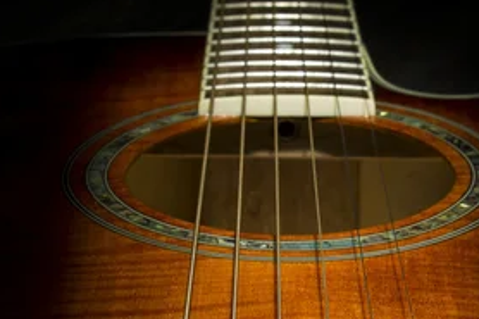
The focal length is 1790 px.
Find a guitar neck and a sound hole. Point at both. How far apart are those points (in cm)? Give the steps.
Guitar neck: pixel (283, 2), depth ~ 60.0 cm
Sound hole: pixel (295, 178), depth ~ 58.3 cm
Gap across the image ~ 5.9 cm
Depth gap = 60.0 - 58.3 = 1.7 cm
Total distance = sqrt(gap across the image**2 + depth gap**2) = sqrt(5.9**2 + 1.7**2) = 6.1 cm
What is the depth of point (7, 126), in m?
0.530
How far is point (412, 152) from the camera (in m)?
0.540
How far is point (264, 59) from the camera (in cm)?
56.4
